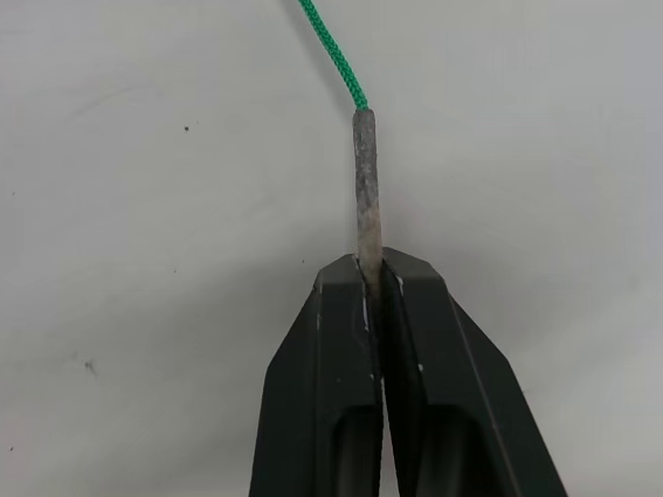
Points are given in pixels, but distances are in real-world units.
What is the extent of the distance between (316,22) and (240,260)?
0.06m

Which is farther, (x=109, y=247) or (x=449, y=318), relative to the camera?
(x=109, y=247)

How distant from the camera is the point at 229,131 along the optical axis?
3.96 inches

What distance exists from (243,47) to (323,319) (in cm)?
6.6

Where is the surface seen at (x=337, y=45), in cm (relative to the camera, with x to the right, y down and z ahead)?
(0.1, -4.5, 9.9)

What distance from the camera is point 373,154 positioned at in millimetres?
94

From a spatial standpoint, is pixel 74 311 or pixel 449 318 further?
pixel 74 311

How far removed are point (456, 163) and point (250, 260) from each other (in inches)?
2.02

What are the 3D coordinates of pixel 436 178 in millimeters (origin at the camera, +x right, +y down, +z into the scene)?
(24, -16, 103)

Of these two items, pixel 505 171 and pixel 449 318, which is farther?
pixel 505 171

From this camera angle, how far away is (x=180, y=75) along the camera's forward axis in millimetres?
100

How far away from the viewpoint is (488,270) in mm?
106

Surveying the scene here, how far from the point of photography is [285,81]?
100 mm

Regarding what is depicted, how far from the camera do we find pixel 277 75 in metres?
0.10

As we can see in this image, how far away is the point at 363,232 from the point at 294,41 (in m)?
0.05

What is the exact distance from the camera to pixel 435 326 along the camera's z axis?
0.227 feet

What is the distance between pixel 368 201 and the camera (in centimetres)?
9.1

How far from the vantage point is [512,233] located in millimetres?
106

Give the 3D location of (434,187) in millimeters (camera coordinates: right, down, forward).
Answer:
(23, -14, 104)
